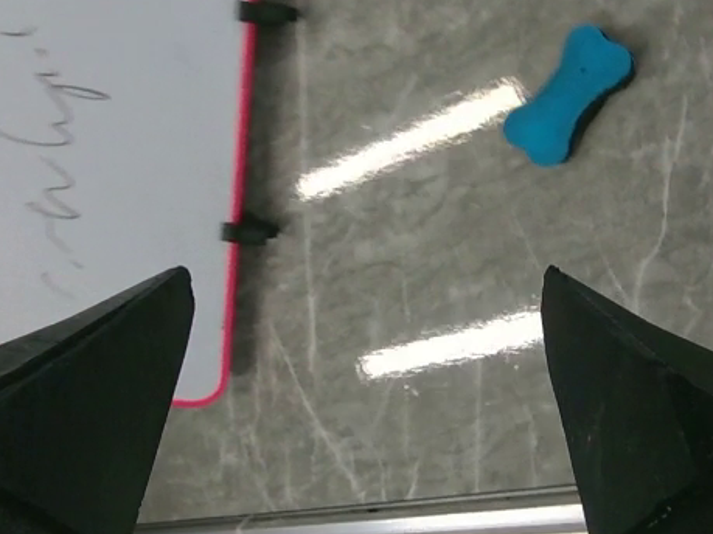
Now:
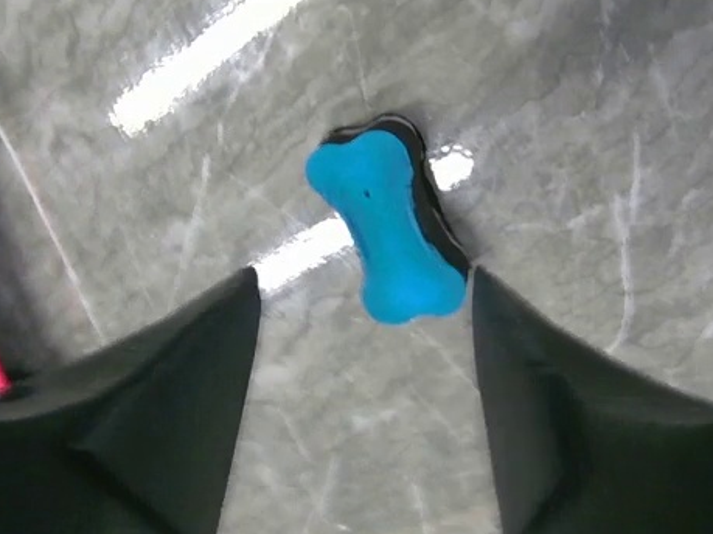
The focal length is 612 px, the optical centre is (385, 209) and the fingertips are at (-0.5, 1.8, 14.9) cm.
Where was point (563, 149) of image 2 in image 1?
[635, 100]
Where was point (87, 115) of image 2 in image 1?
[354, 39]
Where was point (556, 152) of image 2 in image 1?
[631, 102]
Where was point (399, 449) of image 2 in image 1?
[476, 324]
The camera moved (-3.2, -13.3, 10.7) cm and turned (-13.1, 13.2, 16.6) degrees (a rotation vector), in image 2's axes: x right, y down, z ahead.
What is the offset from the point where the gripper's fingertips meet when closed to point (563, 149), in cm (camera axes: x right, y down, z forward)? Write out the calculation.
Match in image 1: (635, 100)
Lens distortion: small
With the camera's turn undone = (635, 100) rotated by (13.1, -13.2, -16.6) degrees = (435, -91)
Disparity in y = -91 - 149 = -240 px
Pixels from centre = -91 - 209 = -300 px
Depth = (focal length × move down - pixels from centre × move ahead) / disparity = (612 × (-13.3) - (-300) × 10.7) / (-240) = (-8139.6 - (-3210)) / (-240) = -4929.6 / (-240) = 20.5 cm
Right of the camera = (x - centre x) × depth / focal length = (563 - 385) × 20.5 / 612 = 6.0 cm
Down from the camera = (y - centre y) × depth / focal length = (149 - 209) × 20.5 / 612 = -2.0 cm
Offset = (right, down, depth) - fingertips = (6.0, -2.0, 20.5) - (-0.5, 1.8, 14.9) = (6.5, -3.8, 5.6) cm
Between the fingers? no
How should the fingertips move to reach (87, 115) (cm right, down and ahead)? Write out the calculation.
Match in image 1: (354, 39)
Lens distortion: small
With the camera's turn undone = (354, 39) rotated by (13.1, -13.2, -16.6) degrees = (121, -96)
Disparity in y = -96 - 115 = -211 px
Pixels from centre = -96 - 209 = -305 px
Depth = (focal length × move down - pixels from centre × move ahead) / disparity = (612 × (-13.3) - (-305) × 10.7) / (-211) = (-8139.6 - (-3263.5)) / (-211) = -4876.1 / (-211) = 23.1 cm
Right of the camera = (x - centre x) × depth / focal length = (87 - 385) × 23.1 / 612 = -11.2 cm
Down from the camera = (y - centre y) × depth / focal length = (115 - 209) × 23.1 / 612 = -3.5 cm
Offset = (right, down, depth) - fingertips = (-11.2, -3.5, 23.1) - (-0.5, 1.8, 14.9) = (-10.7, -5.3, 8.2) cm
Between the fingers? no
